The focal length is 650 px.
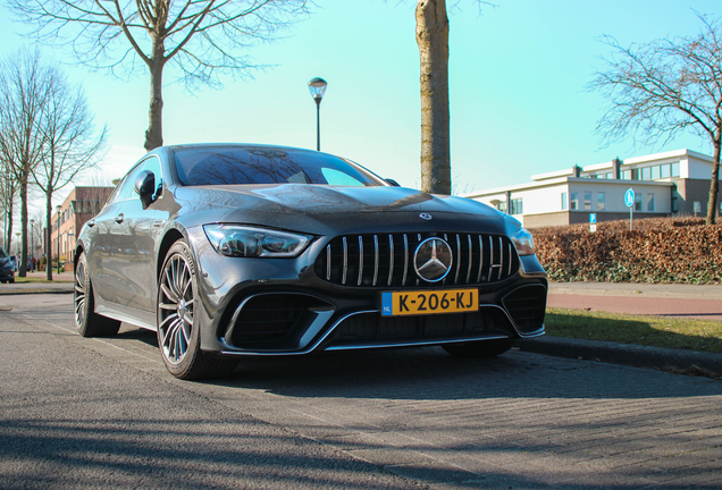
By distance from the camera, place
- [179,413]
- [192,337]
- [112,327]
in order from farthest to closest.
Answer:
[112,327], [192,337], [179,413]

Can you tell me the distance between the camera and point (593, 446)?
8.60ft

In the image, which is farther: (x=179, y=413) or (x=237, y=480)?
(x=179, y=413)

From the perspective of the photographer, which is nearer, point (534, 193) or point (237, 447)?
point (237, 447)

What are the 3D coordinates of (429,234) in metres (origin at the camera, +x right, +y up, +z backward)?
(0.40, 0.06, -3.80)

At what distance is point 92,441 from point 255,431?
0.67 metres

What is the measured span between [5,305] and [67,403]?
30.3 feet

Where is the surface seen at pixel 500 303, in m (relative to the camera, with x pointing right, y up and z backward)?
(0.86, -0.36, -3.99)

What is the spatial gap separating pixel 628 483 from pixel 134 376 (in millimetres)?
3070

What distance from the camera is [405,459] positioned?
2438 millimetres

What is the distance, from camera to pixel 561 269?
17109 millimetres

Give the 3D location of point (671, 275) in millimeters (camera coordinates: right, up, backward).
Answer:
(6838, -663, -14281)

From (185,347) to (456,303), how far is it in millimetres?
1676

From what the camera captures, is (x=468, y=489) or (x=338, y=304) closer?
(x=468, y=489)

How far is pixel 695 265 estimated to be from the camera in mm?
13867

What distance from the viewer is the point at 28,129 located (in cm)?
2895

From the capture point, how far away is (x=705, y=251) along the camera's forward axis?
44.9 feet

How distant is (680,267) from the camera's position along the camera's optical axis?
14.1m

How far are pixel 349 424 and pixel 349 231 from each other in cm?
111

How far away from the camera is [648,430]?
2.85 meters

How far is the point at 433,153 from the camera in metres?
8.00

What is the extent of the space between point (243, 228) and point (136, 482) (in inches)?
64.9

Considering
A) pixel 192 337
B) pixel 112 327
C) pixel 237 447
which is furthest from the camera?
pixel 112 327
